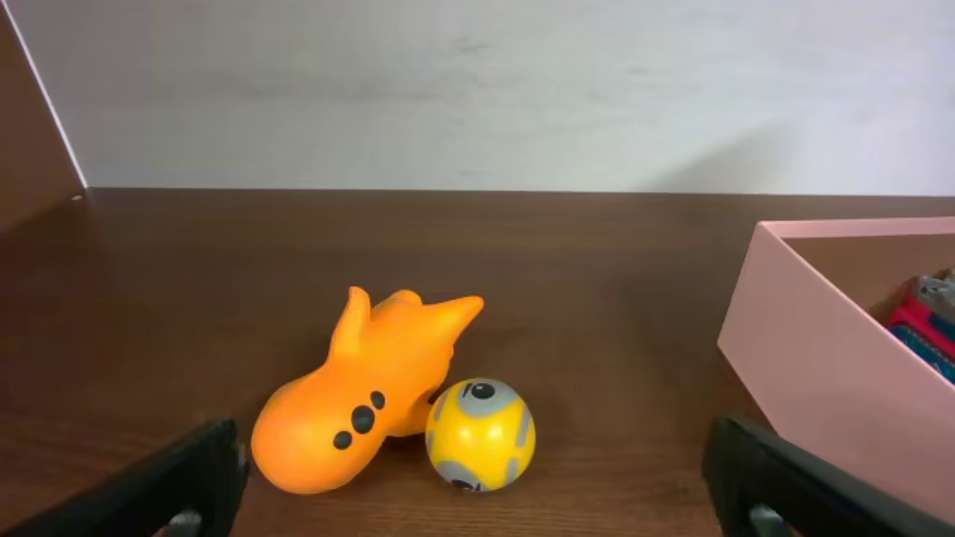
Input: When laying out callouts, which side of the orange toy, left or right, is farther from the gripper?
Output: Left
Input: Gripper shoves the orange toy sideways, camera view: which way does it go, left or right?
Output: Left
